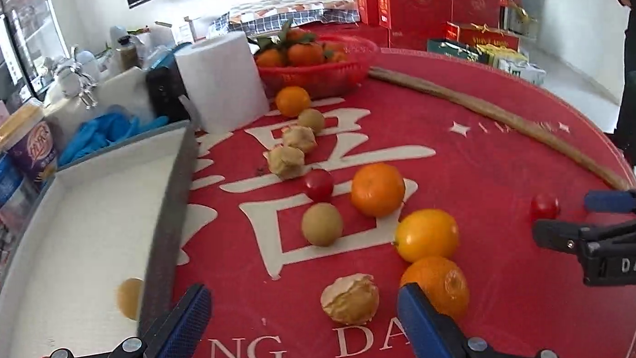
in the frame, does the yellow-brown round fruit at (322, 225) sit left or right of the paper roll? right
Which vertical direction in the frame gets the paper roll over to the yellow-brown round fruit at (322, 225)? down
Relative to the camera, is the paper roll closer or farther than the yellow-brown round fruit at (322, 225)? farther
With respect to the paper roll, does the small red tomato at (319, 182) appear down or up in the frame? down
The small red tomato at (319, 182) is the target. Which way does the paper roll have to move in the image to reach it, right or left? right
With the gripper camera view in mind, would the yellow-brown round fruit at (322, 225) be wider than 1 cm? yep
